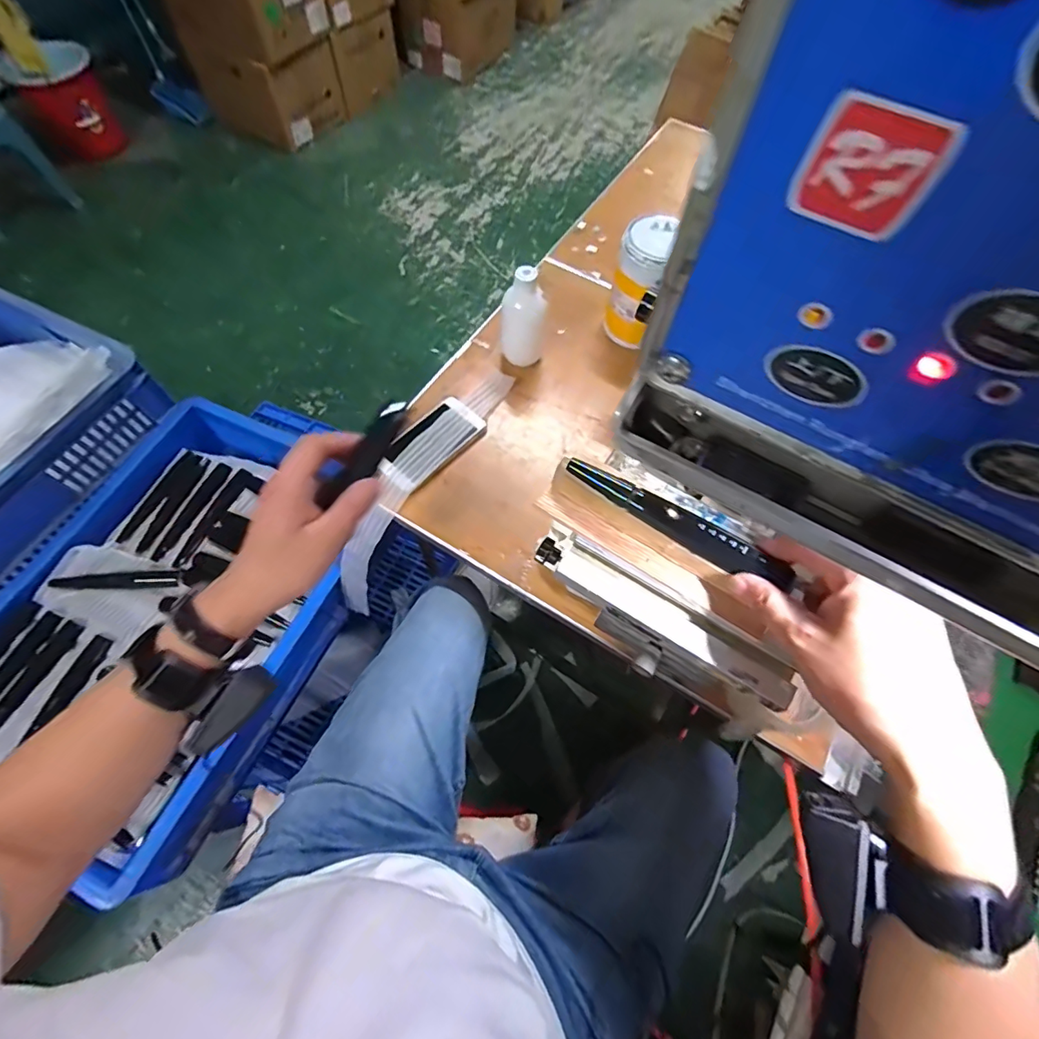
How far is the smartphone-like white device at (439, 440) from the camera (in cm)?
67.9
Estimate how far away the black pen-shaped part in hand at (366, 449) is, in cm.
39.1
